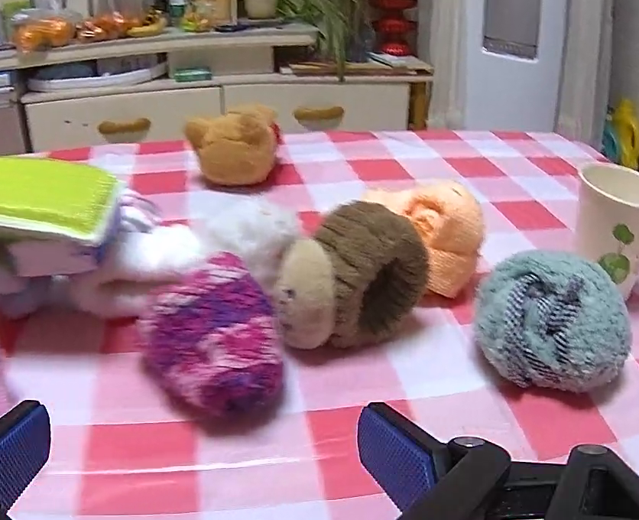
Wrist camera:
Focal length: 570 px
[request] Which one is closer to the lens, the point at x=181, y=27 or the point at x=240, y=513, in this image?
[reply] the point at x=240, y=513
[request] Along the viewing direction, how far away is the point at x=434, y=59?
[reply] approx. 1.47 m
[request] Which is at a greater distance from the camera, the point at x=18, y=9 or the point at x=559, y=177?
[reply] the point at x=18, y=9
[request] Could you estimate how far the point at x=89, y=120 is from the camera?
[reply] approx. 1.32 m
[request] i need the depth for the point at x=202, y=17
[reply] approx. 1.34 m
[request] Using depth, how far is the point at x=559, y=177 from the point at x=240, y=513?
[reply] approx. 0.49 m
